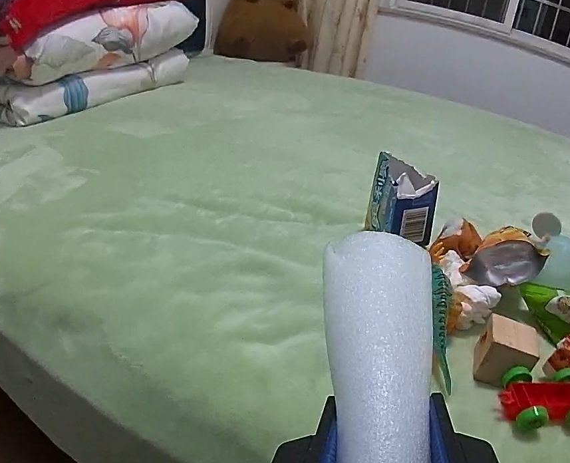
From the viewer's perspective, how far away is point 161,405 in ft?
0.793

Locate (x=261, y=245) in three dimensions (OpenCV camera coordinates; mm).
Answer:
(-21, 12, 366)

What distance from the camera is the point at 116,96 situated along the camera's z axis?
43.60 inches

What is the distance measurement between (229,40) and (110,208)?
2.074 m

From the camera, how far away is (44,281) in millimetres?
319

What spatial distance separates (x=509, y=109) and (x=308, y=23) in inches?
52.15

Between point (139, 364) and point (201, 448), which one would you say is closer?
point (201, 448)

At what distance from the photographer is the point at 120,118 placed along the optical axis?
88.8 centimetres

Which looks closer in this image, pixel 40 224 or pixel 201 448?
pixel 201 448

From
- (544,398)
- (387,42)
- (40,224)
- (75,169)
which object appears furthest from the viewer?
(387,42)

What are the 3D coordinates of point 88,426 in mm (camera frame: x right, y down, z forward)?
(-176, 149, 290)

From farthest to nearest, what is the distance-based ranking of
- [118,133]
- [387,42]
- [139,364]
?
1. [387,42]
2. [118,133]
3. [139,364]

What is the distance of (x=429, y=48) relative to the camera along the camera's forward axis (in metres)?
2.157

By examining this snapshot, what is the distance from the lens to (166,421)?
0.238 meters

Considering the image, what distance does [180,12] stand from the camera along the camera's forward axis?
3.964 ft

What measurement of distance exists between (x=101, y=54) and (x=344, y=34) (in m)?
1.621

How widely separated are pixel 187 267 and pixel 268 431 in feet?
0.521

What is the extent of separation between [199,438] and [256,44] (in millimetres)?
2308

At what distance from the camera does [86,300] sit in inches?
11.76

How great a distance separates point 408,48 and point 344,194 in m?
2.115

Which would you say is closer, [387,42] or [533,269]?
[533,269]

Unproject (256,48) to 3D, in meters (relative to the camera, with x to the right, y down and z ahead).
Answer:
(-0.214, -1.056, 2.212)

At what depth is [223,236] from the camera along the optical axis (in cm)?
37.8
